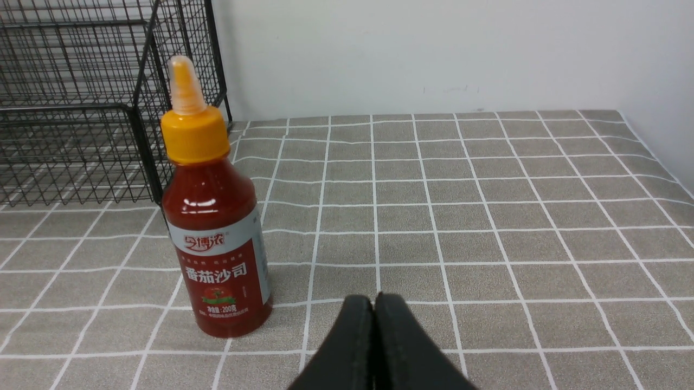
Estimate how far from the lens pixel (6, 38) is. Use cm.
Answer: 53.6 cm
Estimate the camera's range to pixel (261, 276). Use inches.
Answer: 12.5 in
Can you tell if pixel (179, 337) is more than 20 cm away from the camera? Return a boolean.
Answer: true
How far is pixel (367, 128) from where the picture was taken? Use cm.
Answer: 56.7 cm
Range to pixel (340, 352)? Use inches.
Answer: 3.4 in
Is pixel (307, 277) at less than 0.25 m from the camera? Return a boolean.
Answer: false
